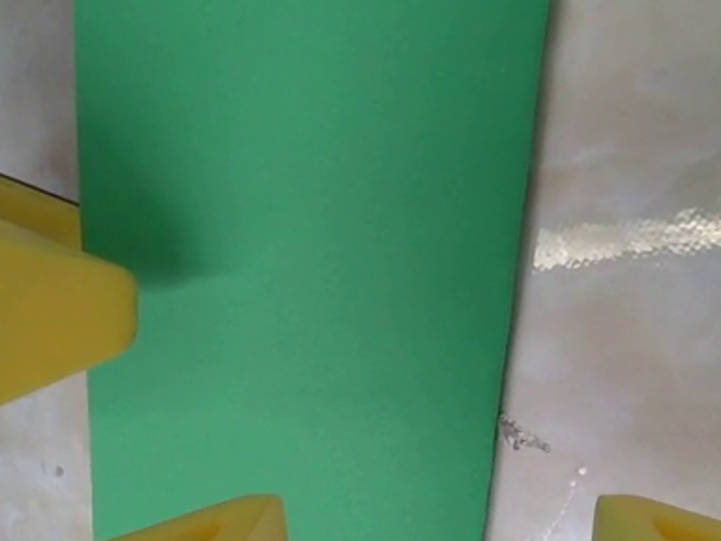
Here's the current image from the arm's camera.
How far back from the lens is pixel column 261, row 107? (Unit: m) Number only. 0.157
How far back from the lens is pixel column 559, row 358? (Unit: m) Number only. 0.136
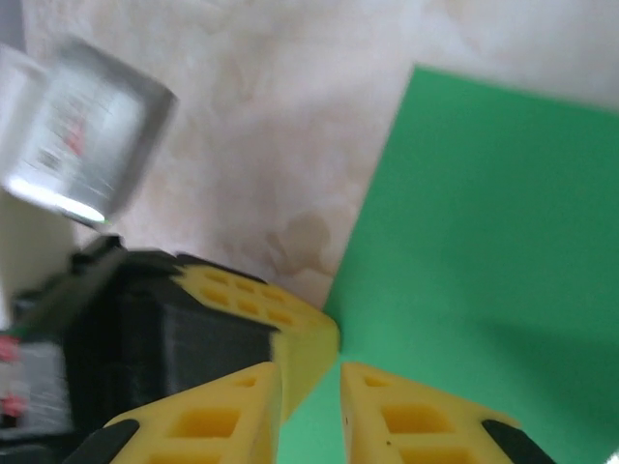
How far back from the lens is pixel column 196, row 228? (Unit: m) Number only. 0.213
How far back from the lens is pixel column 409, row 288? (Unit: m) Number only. 0.124
